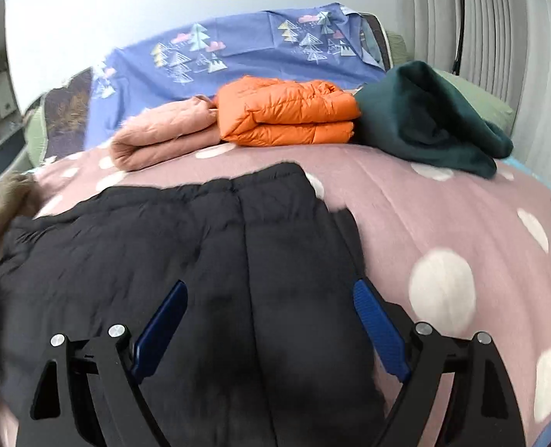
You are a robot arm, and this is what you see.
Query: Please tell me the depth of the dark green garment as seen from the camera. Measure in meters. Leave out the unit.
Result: 0.241
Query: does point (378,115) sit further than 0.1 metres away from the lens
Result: Yep
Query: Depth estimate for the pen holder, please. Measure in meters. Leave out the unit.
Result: No pen holder visible
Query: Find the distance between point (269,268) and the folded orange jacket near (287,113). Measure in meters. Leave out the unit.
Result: 0.254
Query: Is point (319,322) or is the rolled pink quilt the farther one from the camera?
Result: rolled pink quilt
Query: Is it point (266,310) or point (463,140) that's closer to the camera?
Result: point (266,310)
